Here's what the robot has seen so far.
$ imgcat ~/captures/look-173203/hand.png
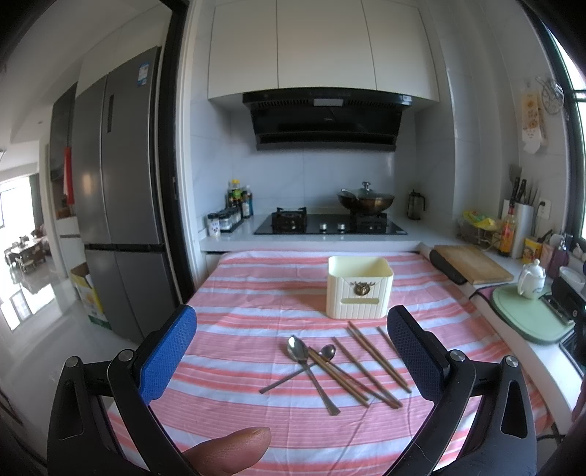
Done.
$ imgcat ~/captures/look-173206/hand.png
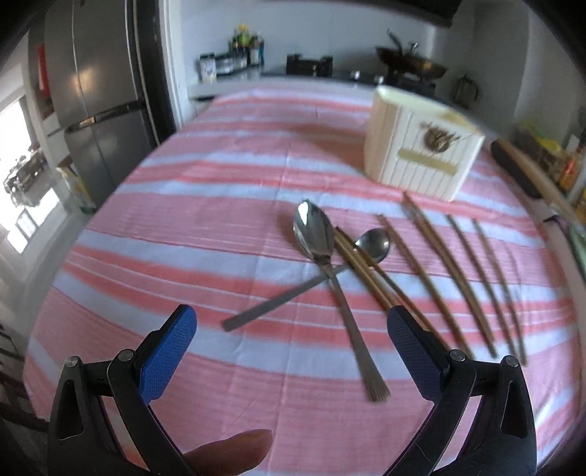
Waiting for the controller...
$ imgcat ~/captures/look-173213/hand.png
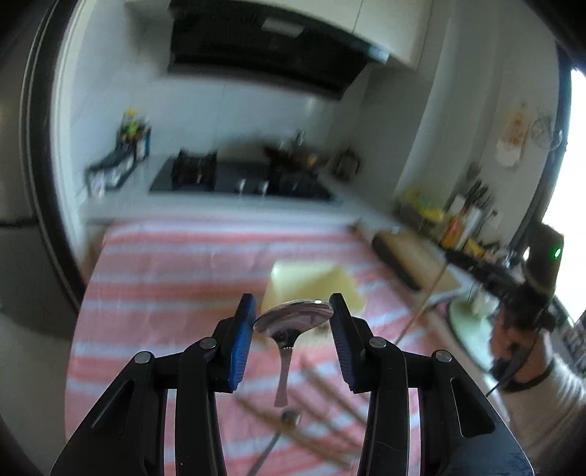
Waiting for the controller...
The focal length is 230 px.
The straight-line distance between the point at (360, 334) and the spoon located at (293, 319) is 4 centimetres.
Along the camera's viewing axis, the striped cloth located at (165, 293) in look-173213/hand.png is 43 centimetres out.
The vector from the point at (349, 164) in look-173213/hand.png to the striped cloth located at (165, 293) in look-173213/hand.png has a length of 114 centimetres.
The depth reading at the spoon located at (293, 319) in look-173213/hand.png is 11 centimetres.
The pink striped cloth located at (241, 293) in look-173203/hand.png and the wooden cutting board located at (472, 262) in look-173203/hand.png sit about 81 centimetres from each other.
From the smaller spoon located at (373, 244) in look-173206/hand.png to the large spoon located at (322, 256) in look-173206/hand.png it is 5 centimetres.
